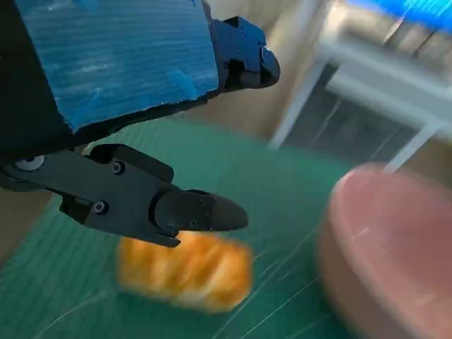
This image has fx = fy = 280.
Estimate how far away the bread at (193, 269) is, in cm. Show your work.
Physical size ≈ 10.8 cm
Edge pixels: (118, 255), (250, 281)
Apparent size = √((250 - 118)² + (281 - 255)²) = 135 px
Depth = focal length · physical size / apparent size = 280 · 10.8 / 135 = 22.4 cm
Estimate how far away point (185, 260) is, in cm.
20.8
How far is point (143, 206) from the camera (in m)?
0.09
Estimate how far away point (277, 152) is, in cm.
41.1
